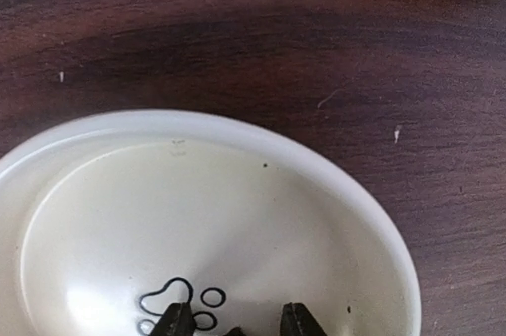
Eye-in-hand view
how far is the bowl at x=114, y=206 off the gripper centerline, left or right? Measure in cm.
left: 3.6 cm
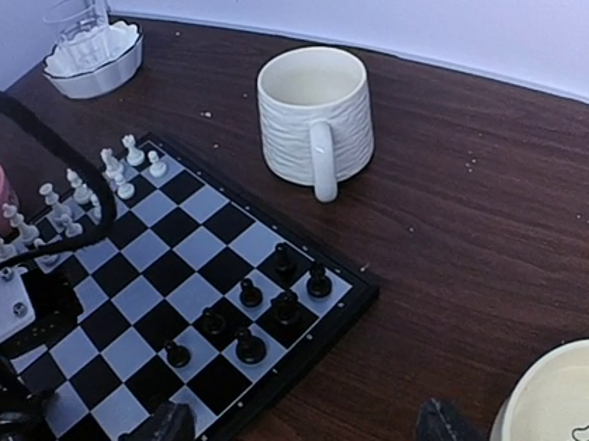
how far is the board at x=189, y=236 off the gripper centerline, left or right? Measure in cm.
left: 8.9 cm
